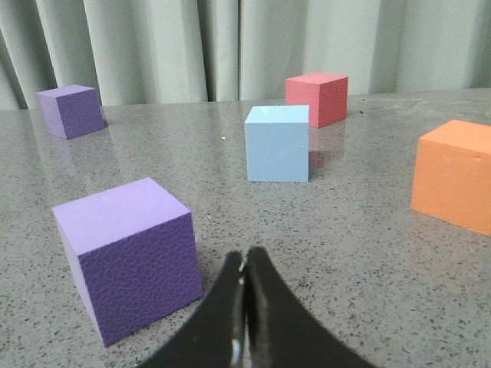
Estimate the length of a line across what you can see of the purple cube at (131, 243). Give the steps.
Real span ≈ 8.3 cm
Opposite edges: (114, 188), (156, 320)
Apparent span = √((156 - 114)² + (320 - 188)²) = 139 px
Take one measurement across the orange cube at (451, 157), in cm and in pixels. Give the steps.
Real span ≈ 8.3 cm
Opposite edges: (451, 121), (451, 222)
Apparent span = 222 - 121 = 101 px
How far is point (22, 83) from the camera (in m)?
0.702
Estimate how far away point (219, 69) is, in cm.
67.0
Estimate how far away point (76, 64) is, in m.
0.703
